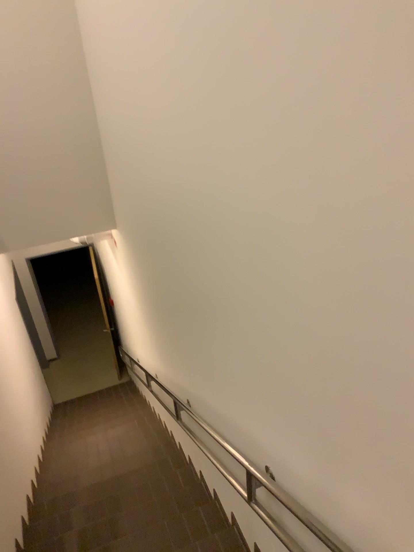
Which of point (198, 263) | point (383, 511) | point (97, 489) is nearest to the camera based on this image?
point (383, 511)

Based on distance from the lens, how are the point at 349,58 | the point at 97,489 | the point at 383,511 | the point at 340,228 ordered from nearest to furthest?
the point at 349,58
the point at 340,228
the point at 383,511
the point at 97,489

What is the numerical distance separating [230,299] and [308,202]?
2.23 feet

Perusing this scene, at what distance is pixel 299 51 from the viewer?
0.82 meters

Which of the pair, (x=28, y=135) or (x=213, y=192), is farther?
(x=28, y=135)

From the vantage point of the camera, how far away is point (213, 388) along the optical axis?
2098mm

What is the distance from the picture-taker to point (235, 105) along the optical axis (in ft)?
3.74

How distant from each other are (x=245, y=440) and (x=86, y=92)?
272 cm

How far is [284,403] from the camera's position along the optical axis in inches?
52.7

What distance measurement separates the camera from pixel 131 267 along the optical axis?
3994 mm

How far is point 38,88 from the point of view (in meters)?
3.24

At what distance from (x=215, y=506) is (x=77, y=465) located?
5.33ft

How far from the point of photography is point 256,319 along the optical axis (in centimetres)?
138

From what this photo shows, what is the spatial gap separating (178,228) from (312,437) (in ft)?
3.54

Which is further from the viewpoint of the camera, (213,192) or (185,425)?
(185,425)

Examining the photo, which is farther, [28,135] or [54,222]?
[54,222]

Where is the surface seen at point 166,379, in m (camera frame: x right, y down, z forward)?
(-0.30, 0.81, 3.41)

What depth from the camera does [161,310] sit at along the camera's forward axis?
9.39 feet

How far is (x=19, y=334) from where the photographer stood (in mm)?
4906

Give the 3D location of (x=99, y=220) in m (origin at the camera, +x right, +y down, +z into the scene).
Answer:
(-0.91, -0.42, 3.89)

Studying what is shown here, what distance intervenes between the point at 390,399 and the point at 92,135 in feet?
10.6

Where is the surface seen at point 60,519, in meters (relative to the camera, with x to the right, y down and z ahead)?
(-0.96, 1.65, 3.04)

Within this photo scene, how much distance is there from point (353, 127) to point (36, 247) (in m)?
3.58
